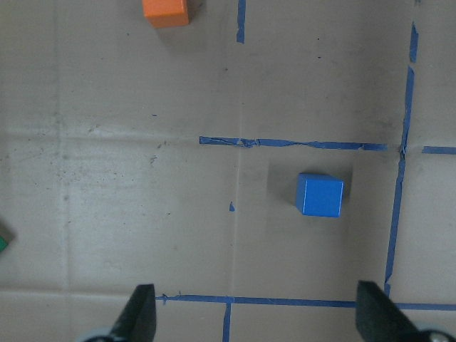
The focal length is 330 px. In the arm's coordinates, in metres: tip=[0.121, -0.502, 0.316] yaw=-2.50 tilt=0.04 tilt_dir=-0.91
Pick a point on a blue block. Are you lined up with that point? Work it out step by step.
Blue block: at (318, 194)
Where the gripper would land: (238, 195)
Offset right in the image: about 0.103 m
Offset up in the image: about 0.007 m
Image right, in the arm's axes = (cos(yaw), sin(yaw)) = (cos(-2.50), sin(-2.50)) = (-0.801, -0.598)
Image up, in the arm's axes = (-sin(yaw), cos(yaw)) = (0.598, -0.801)
Move = offset right * image right + offset up * image up = 0.103 * (-0.801, -0.598) + 0.007 * (0.598, -0.801) = (-0.078, -0.067) m
Target = tip + move = (0.121, -0.502) + (-0.078, -0.067) = (0.043, -0.569) m
Distance to move = sqrt((-0.078)^2 + (-0.067)^2) = 0.103 m
Lined up (within 0.02 m)? 0.103 >= 0.02, so no
